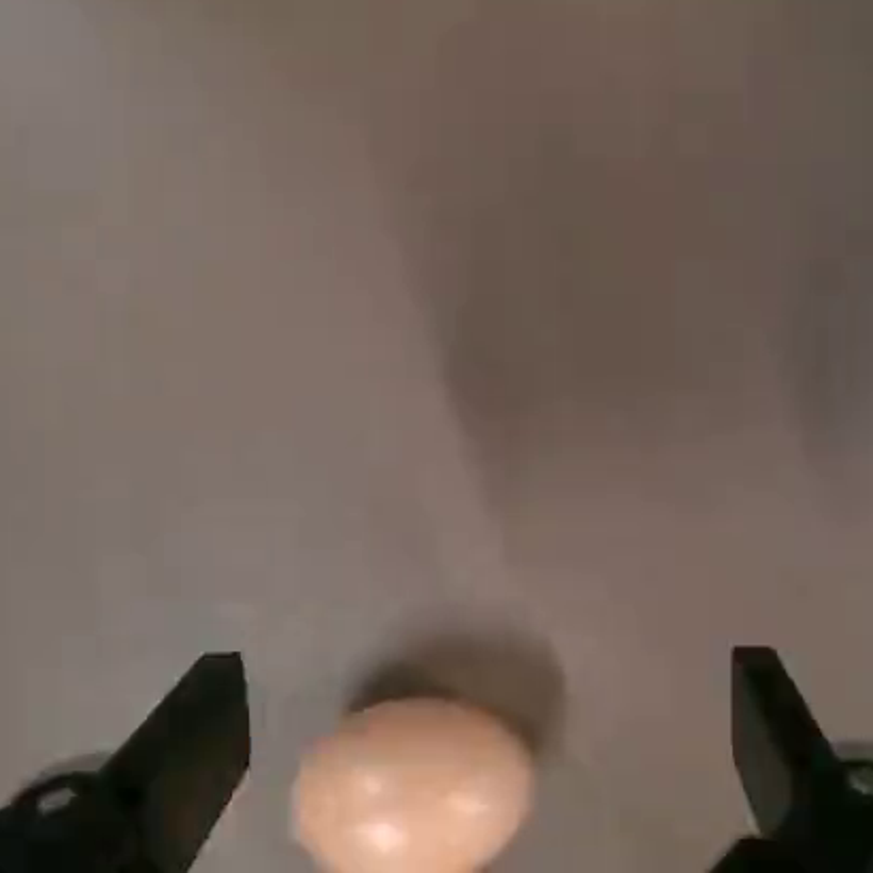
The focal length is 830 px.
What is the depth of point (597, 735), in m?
0.222
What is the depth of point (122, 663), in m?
0.227
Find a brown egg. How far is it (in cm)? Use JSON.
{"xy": [422, 782], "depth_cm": 19.1}
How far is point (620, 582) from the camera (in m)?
0.222
